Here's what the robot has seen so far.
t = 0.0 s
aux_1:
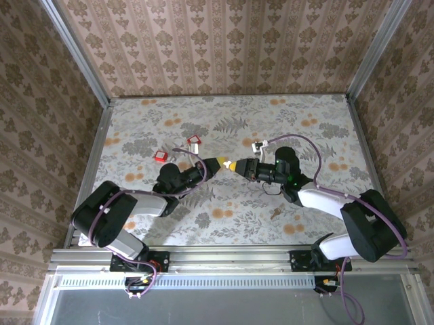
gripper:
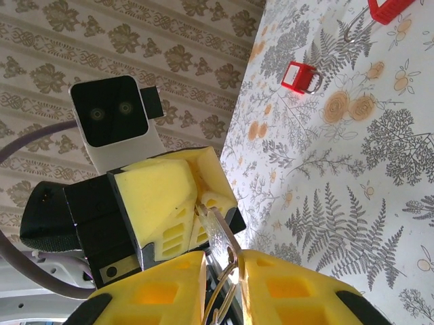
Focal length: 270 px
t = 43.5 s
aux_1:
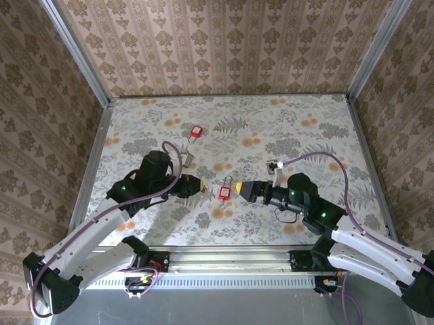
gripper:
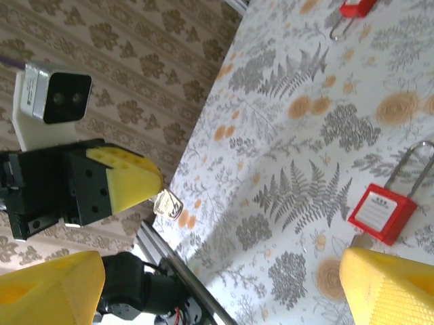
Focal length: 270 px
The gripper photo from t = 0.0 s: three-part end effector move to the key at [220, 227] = left 0.0 inches, up 0.3 inches and forward 0.4 inches
